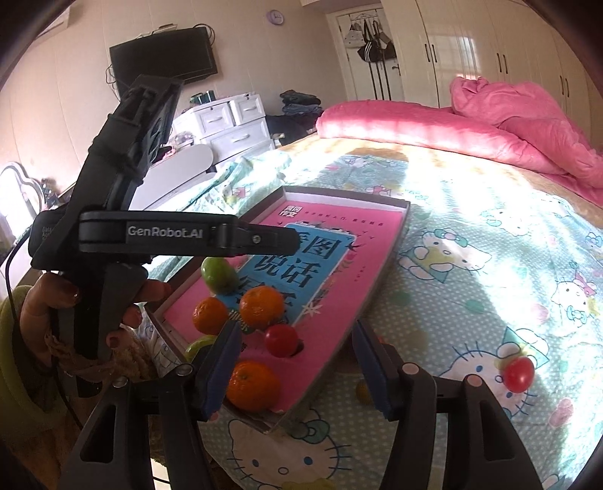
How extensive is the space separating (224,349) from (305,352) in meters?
0.114

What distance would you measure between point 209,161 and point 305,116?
3.767 feet

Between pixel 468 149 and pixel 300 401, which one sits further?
pixel 468 149

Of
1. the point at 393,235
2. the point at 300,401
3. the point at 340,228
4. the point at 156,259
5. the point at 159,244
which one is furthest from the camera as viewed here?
the point at 156,259

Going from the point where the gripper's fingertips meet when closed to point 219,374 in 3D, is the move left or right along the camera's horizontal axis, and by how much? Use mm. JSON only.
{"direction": "left", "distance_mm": 33}

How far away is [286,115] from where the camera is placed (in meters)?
1.825

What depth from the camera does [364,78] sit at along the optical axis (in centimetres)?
239.0

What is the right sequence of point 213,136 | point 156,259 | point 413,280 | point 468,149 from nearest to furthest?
point 413,280 < point 156,259 < point 468,149 < point 213,136

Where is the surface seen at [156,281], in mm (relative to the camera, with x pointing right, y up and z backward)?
(-97, -12, -137)

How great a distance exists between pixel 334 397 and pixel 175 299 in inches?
9.16

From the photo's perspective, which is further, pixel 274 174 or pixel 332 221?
pixel 274 174

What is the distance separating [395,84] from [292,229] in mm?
3403

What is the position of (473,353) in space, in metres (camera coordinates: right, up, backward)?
(0.152, -0.078, -0.149)

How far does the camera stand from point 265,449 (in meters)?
0.139

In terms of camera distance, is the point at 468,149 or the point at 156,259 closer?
the point at 156,259

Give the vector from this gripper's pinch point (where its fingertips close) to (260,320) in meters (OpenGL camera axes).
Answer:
(-0.036, -0.014, -0.071)

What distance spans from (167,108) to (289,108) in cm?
230.0

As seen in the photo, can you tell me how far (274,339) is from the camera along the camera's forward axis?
0.605 feet

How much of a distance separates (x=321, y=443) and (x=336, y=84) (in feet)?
11.610

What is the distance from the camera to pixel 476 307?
0.178 meters

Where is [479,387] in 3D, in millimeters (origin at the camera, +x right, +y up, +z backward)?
(66, -45, -56)

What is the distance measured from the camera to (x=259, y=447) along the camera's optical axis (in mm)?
142

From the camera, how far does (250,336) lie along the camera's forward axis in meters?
0.217

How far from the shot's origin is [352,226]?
30.8 centimetres

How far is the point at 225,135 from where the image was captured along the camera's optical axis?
1.294m

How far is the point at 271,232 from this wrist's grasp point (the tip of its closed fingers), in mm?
59

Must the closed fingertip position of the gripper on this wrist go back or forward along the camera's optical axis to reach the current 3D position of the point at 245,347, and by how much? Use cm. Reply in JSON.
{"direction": "forward", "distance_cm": 7.9}
